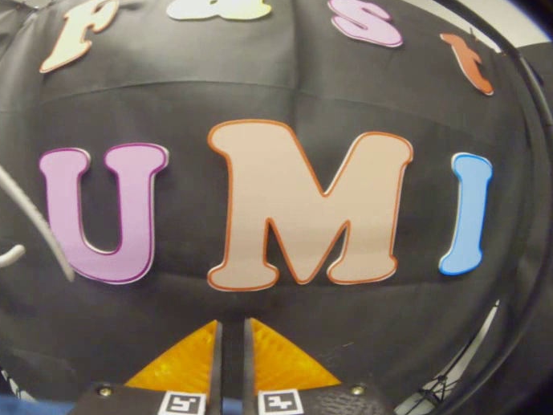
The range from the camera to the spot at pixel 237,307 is 40.3 centimeters.
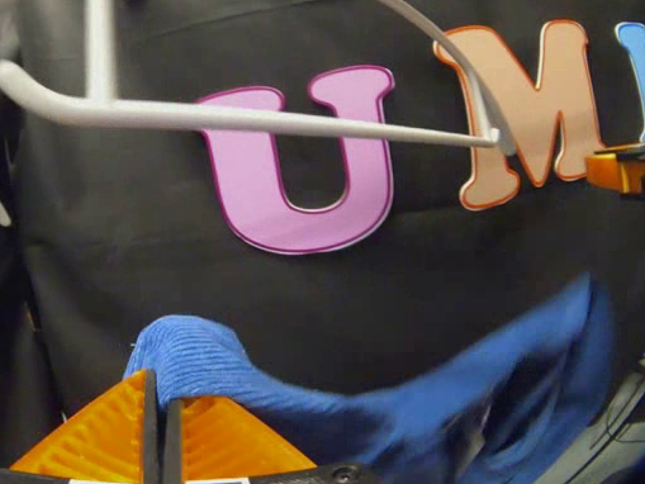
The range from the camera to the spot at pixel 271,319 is 64.6 centimeters.
